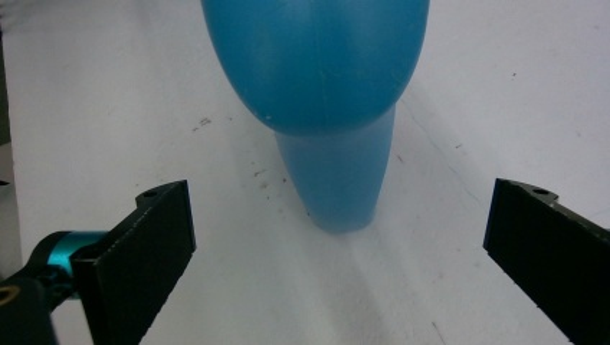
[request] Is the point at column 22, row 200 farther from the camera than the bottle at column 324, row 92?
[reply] yes
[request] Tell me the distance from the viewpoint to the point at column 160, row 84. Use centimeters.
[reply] 27
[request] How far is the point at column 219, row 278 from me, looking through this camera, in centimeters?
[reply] 20
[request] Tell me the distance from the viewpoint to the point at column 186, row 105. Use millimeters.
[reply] 253
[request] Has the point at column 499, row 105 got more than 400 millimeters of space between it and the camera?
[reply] no
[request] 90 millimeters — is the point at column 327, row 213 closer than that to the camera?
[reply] no
